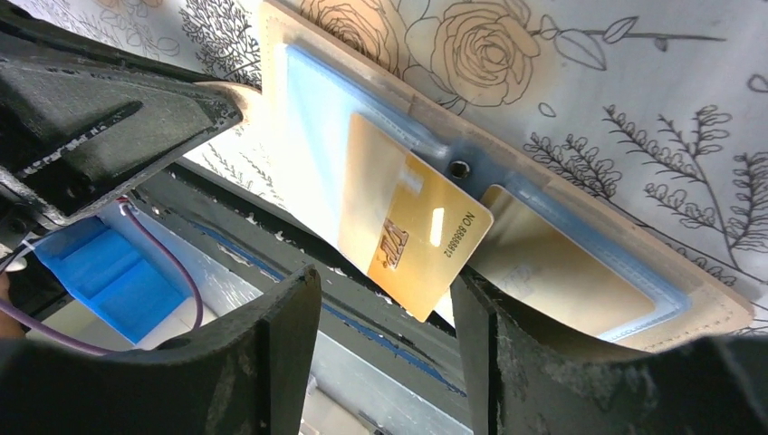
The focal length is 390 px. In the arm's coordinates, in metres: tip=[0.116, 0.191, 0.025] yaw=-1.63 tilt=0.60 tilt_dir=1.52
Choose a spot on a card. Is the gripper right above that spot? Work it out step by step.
Card: at (414, 226)
Going straight down, the gripper lands at: (397, 255)
Gap right in the image ≈ 0.006 m
Gap up in the image ≈ 0.021 m
Image right, in the arm's axes = (cos(yaw), sin(yaw)) = (cos(-1.63), sin(-1.63)) = (-0.059, -0.998)
Image up, in the arm's axes = (-sin(yaw), cos(yaw)) = (0.998, -0.059)
Move = gap right * image right + gap up * image up = 0.006 * (-0.059, -0.998) + 0.021 * (0.998, -0.059) = (0.021, -0.007) m
New position = tip + move = (0.116, 0.191) + (0.021, -0.007) = (0.137, 0.184) m
Distance to move = sqrt(0.021^2 + (-0.007)^2) = 0.022 m
Lined up (within 0.02 m)? 0.022 >= 0.02, so no
